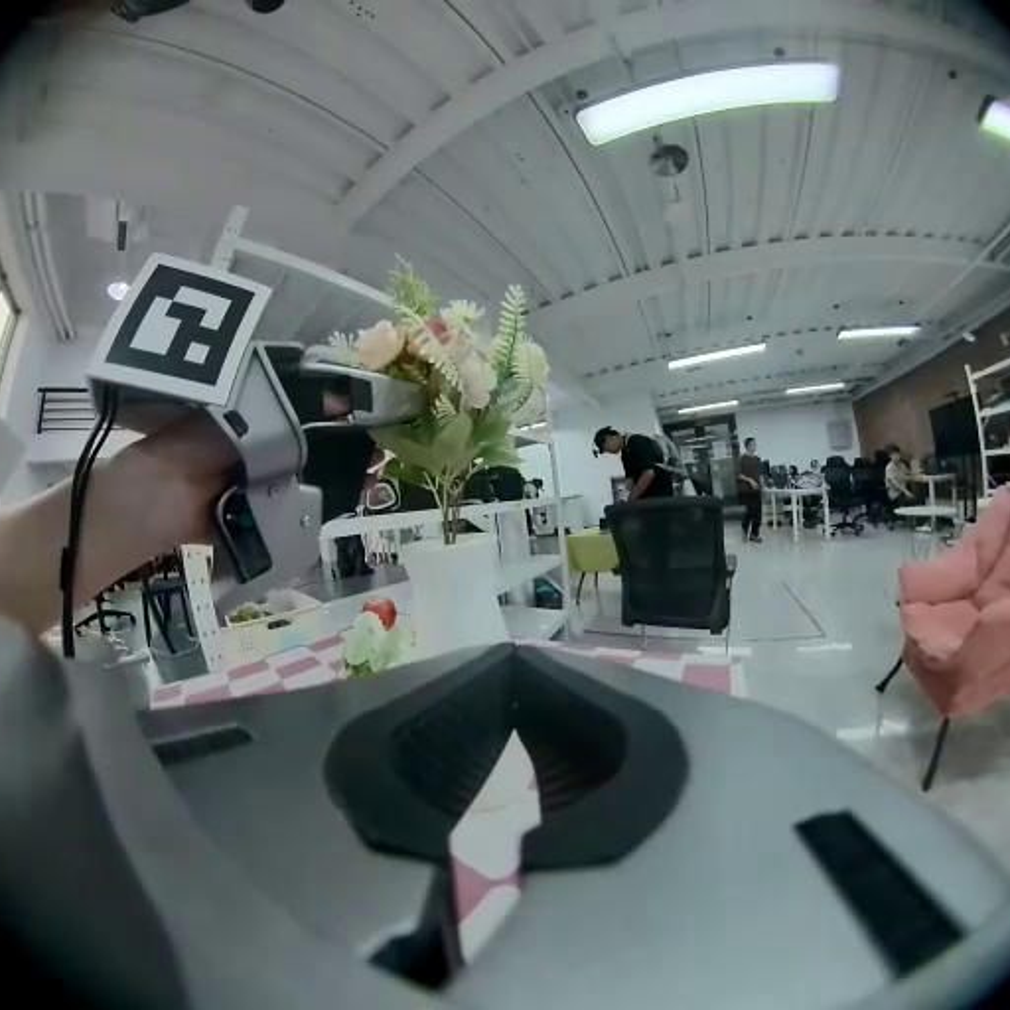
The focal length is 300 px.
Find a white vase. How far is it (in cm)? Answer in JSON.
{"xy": [454, 580], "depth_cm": 20.4}
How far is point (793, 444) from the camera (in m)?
4.171
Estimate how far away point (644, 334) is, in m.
3.221
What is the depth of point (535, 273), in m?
2.135
